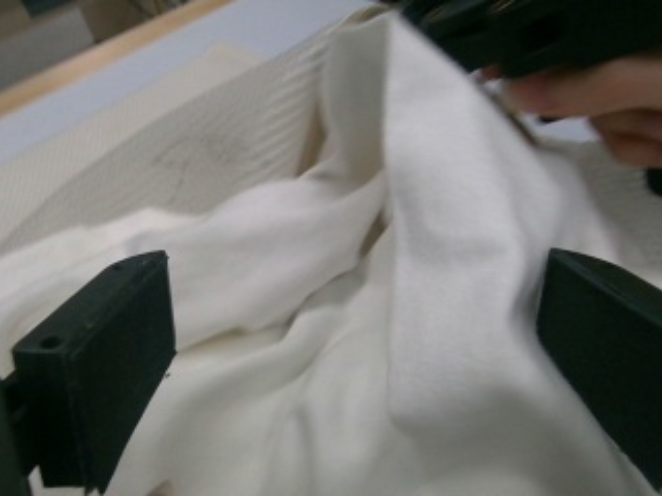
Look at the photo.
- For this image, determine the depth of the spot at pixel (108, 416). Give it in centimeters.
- About 6.9 centimeters.
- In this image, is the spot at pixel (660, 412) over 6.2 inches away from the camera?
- Nope.
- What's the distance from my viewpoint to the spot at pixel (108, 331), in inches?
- About 2.7 inches.
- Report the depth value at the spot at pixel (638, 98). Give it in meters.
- About 0.129 meters.
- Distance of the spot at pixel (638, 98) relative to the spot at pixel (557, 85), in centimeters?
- About 2.1 centimeters.
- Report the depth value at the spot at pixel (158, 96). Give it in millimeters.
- About 319 millimeters.
